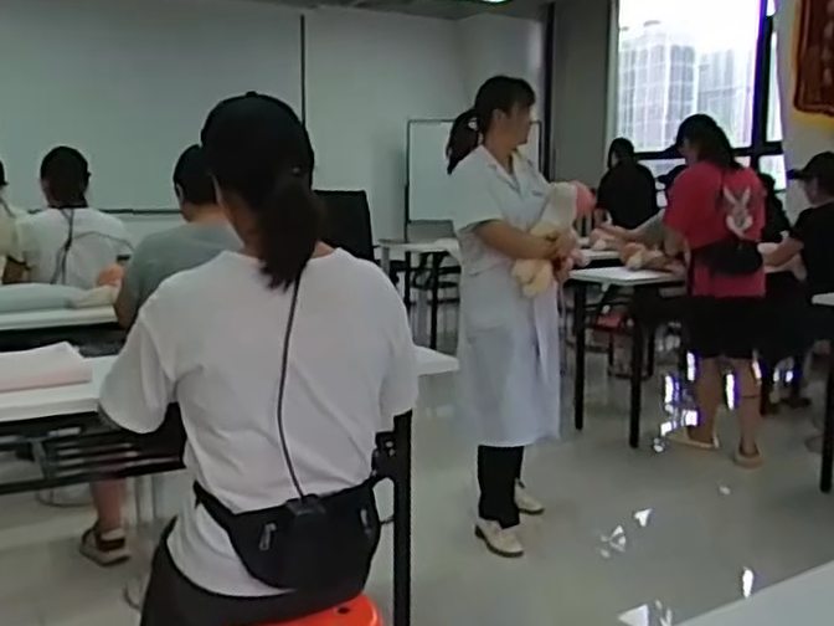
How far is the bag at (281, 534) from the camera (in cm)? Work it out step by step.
Opposite edges: (193, 485), (383, 478)
True size ~ 29.6 cm
Size in the image = sqrt((383 - 193)**2 + (485 - 478)**2) = 190 px
Focal length ~ 850 px
Depth = focal length * true size / size in the image = 850 * 29.6 / 190 = 132.4 cm
